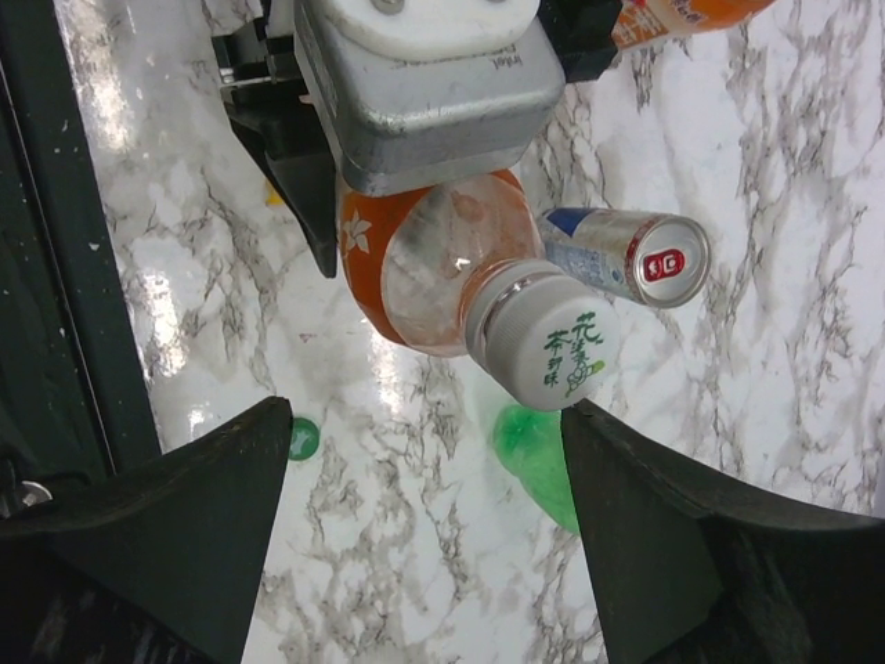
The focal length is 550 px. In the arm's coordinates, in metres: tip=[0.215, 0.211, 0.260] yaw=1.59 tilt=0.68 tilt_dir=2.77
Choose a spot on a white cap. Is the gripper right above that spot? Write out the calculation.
White cap: at (545, 335)
Spot straight below the gripper: (334, 280)
Gap right in the picture ≈ 0.017 m
Gap up in the picture ≈ 0.028 m (measured in the arm's xy plane; from this camera angle, the point appears below the landing spot)
Picture right, in the arm's axes = (cos(yaw), sin(yaw)) = (cos(1.59), sin(1.59)) = (-0.019, 1.000)
Picture up, in the arm's axes = (-sin(yaw), cos(yaw)) = (-1.000, -0.019)
Move = gap right · picture right + gap up · picture up = 0.017 · (-0.019, 1.000) + 0.028 · (-1.000, -0.019) = (-0.028, 0.016) m
Target = tip + move = (0.215, 0.211) + (-0.028, 0.016) = (0.187, 0.227) m
Distance to move = √((-0.028)² + 0.016²) = 0.032 m
Lined up (within 0.02 m)? 0.032 ≥ 0.02, so no
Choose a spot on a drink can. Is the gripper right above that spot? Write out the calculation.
Drink can: at (643, 256)
Spot straight below the gripper: (334, 280)
Gap right in the picture ≈ 0.152 m
Gap up in the picture ≈ 0.023 m
Picture right, in the arm's axes = (cos(yaw), sin(yaw)) = (cos(1.59), sin(1.59)) = (-0.019, 1.000)
Picture up, in the arm's axes = (-sin(yaw), cos(yaw)) = (-1.000, -0.019)
Move = gap right · picture right + gap up · picture up = 0.152 · (-0.019, 1.000) + 0.023 · (-1.000, -0.019) = (-0.026, 0.152) m
Target = tip + move = (0.215, 0.211) + (-0.026, 0.152) = (0.189, 0.363) m
Distance to move = √((-0.026)² + 0.152²) = 0.154 m
Lined up (within 0.02 m)? 0.154 ≥ 0.02, so no
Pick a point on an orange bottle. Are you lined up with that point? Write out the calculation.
Orange bottle: at (650, 28)
Spot straight below the gripper: (334, 280)
Gap right in the picture ≈ 0.150 m
Gap up in the picture ≈ 0.135 m
Picture right, in the arm's axes = (cos(yaw), sin(yaw)) = (cos(1.59), sin(1.59)) = (-0.019, 1.000)
Picture up, in the arm's axes = (-sin(yaw), cos(yaw)) = (-1.000, -0.019)
Move = gap right · picture right + gap up · picture up = 0.150 · (-0.019, 1.000) + 0.135 · (-1.000, -0.019) = (-0.138, 0.147) m
Target = tip + move = (0.215, 0.211) + (-0.138, 0.147) = (0.077, 0.358) m
Distance to move = √((-0.138)² + 0.147²) = 0.202 m
Lined up (within 0.02 m)? 0.202 ≥ 0.02, so no
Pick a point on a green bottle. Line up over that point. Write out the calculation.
Green bottle: at (527, 441)
Spot straight below the gripper: (334, 280)
Gap right in the picture ≈ 0.128 m
Gap up in the picture ≈ -0.120 m
Picture right, in the arm's axes = (cos(yaw), sin(yaw)) = (cos(1.59), sin(1.59)) = (-0.019, 1.000)
Picture up, in the arm's axes = (-sin(yaw), cos(yaw)) = (-1.000, -0.019)
Move = gap right · picture right + gap up · picture up = 0.128 · (-0.019, 1.000) + (-0.120) · (-1.000, -0.019) = (0.118, 0.130) m
Target = tip + move = (0.215, 0.211) + (0.118, 0.130) = (0.333, 0.341) m
Distance to move = √(0.118² + 0.130²) = 0.176 m
Lined up to begin with (within 0.02 m)? 0.176 ≥ 0.02, so no
